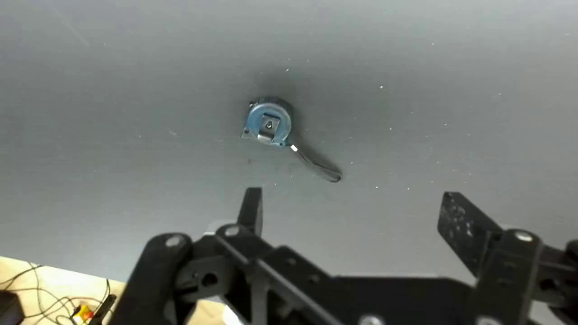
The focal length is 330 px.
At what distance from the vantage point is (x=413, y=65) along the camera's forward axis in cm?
40.5

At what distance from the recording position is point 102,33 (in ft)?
1.381

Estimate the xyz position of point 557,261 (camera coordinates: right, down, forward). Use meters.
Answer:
(0.090, 0.033, 0.111)

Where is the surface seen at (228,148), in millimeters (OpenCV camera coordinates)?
(-91, -23, 486)

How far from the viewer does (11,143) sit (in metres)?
0.519

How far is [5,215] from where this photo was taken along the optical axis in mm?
600

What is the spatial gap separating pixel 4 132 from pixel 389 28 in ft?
1.899

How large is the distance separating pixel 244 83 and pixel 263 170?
0.134m

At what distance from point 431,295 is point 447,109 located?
39.2 centimetres

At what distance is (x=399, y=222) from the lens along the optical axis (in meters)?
0.527

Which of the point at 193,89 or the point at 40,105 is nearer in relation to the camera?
the point at 193,89

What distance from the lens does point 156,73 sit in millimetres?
440

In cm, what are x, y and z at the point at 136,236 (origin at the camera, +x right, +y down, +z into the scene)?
(-27.6, 12.9, 59.4)

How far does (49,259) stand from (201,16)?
57.4 cm

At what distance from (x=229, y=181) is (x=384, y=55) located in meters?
0.286

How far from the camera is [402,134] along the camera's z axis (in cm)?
45.1

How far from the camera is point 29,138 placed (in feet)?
1.677

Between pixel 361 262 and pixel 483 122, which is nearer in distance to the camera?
pixel 483 122

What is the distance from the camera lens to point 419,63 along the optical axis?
40.3 cm

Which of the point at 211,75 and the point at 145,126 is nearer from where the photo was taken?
the point at 211,75

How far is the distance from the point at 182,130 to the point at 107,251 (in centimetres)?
31.7

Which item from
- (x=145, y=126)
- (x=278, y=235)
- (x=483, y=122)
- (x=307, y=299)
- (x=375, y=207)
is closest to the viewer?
(x=307, y=299)

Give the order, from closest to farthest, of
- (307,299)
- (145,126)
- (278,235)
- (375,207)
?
(307,299)
(145,126)
(375,207)
(278,235)
